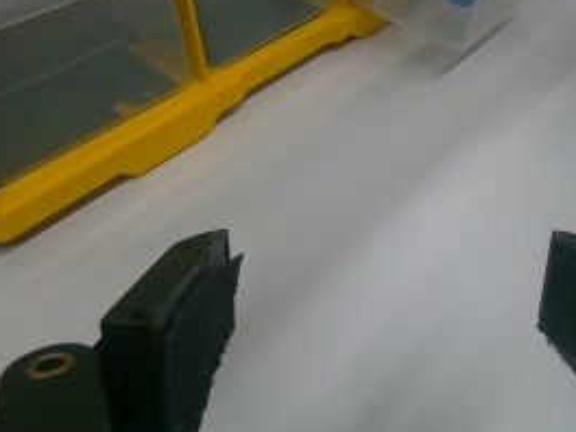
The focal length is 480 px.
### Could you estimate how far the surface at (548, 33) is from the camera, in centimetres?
approximately 35 centimetres

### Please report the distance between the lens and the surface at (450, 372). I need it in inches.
approximately 7 inches

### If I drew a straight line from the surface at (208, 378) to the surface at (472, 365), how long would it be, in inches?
approximately 5 inches

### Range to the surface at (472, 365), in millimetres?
approximately 187 millimetres

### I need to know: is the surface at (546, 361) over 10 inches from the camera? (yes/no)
no

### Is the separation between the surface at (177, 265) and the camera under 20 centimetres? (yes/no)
yes

